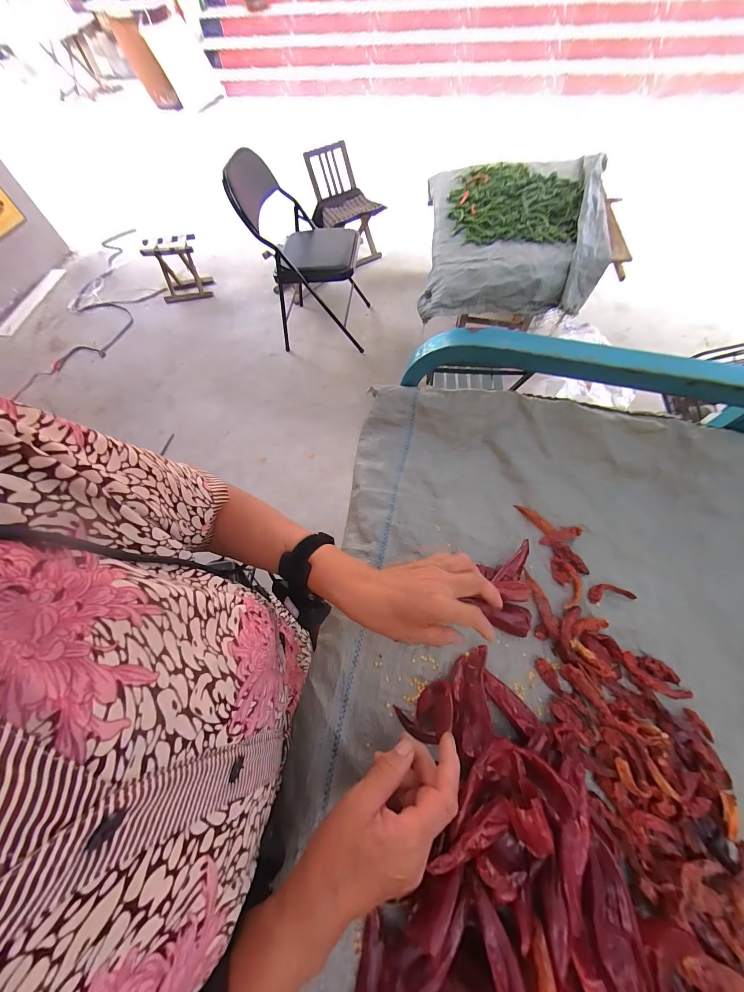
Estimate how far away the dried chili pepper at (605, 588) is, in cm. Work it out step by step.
Edges: (588, 600), (635, 594)
Actual span ≈ 5.9 cm
Apparent span = √((635 − 588)² + (600 − 594)²) = 47 px
Focal length ≈ 310 px
Depth = focal length × actual span / apparent span = 310 × 5.9 / 47 = 38.9 cm
